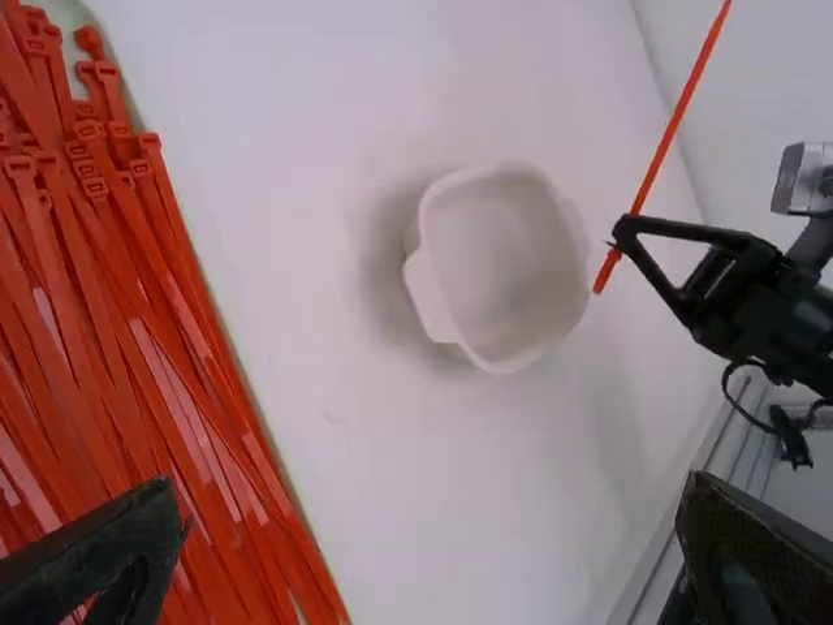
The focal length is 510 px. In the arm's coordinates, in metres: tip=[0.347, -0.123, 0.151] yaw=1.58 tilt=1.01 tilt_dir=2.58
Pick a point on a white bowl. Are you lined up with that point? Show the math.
White bowl: pixel (496, 241)
Where the gripper would land if lowered straight down: (159, 497)
Offset right in the image ≈ 0.234 m
Offset up in the image ≈ 0.208 m
Image right, in the arm's axes = (cos(yaw), sin(yaw)) = (cos(1.58), sin(1.58)) = (-0.009, 1.000)
Image up, in the arm's axes = (-sin(yaw), cos(yaw)) = (-1.000, -0.009)
Move = offset right × image right + offset up × image up = 0.234 × (-0.009, 1.000) + 0.208 × (-1.000, -0.009) = (-0.210, 0.232) m
Target = tip + move = (0.347, -0.123) + (-0.210, 0.232) = (0.137, 0.109) m
Distance to move = √((-0.210)² + 0.232²) = 0.313 m
Lined up (within 0.02 m)? 0.313 ≥ 0.02, so no
